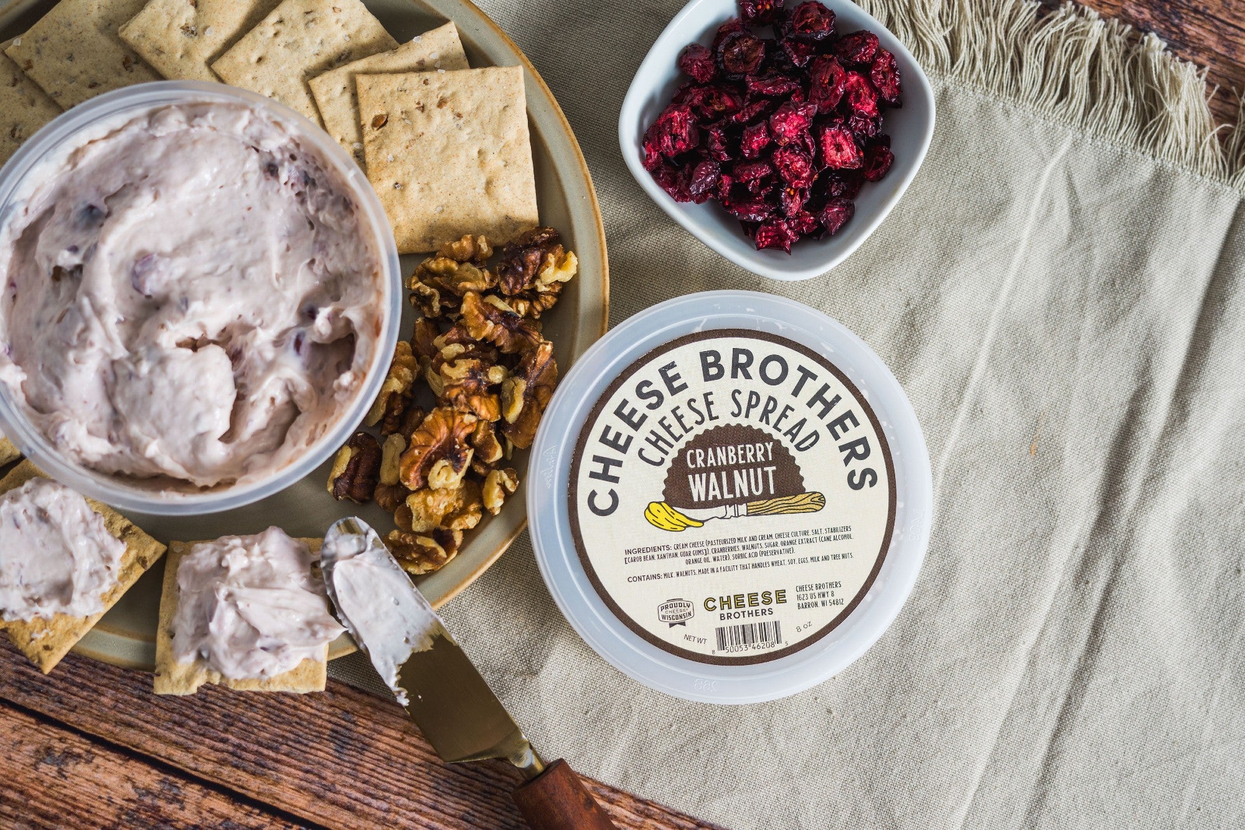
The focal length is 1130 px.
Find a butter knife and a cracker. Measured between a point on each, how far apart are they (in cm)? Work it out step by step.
Butter knife: at (442, 677), depth ≈ 32.8 cm
Cracker: at (449, 154), depth ≈ 33.5 cm
Gap in the image plane ≈ 15.4 cm
Depth gap = 33.5 − 32.8 = 0.7 cm
Straight-line distance = √(gap in the image plane² + depth gap²) = √(15.4² + 0.7²) = 15.4 cm
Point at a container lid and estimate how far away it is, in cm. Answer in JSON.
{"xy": [728, 497], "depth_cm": 33.4}
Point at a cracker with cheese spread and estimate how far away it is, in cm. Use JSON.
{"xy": [200, 665], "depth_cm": 32.0}
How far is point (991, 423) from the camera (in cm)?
36.2
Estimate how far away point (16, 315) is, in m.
0.30
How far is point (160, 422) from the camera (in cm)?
29.3
